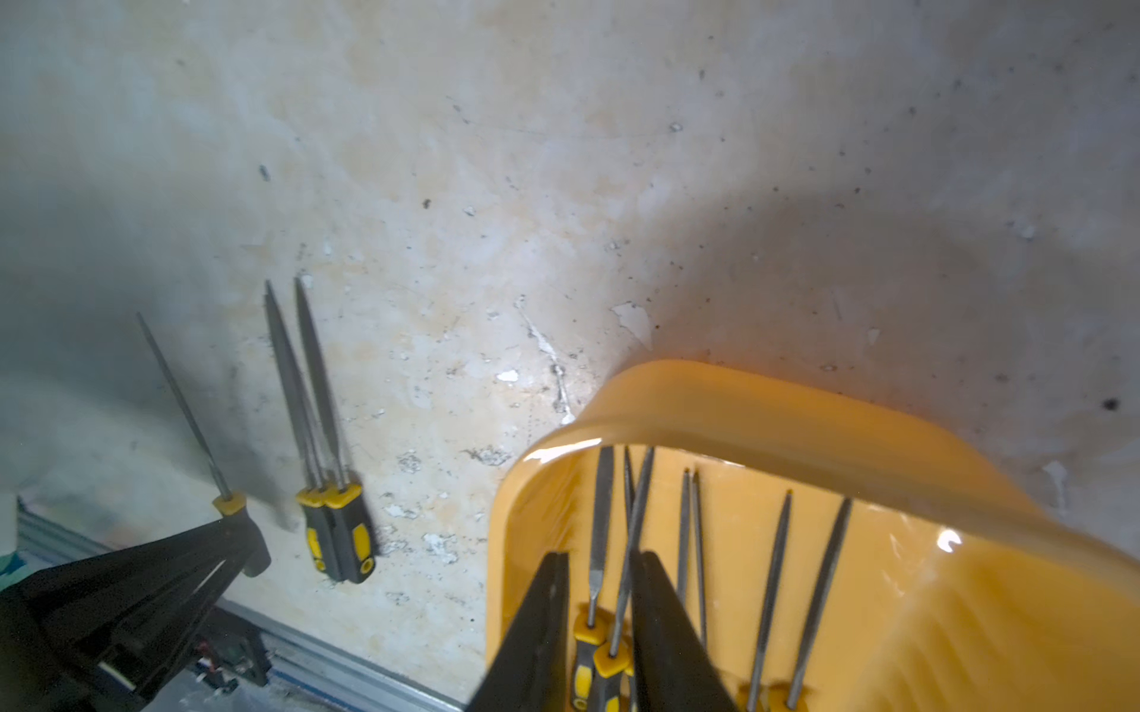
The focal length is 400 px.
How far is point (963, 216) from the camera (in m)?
0.11
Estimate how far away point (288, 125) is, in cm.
16.7
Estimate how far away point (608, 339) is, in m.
0.16
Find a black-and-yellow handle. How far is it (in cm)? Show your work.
Pixel: (354, 547)
Opposite edges: (342, 490), (362, 581)
Span in pixels = sqrt((362 - 342)^2 + (581 - 490)^2) = 93 px
Physical span ≈ 5.8 cm
Depth = focal length * physical span / span in pixels = 400 * 5.8 / 93 = 24.9 cm
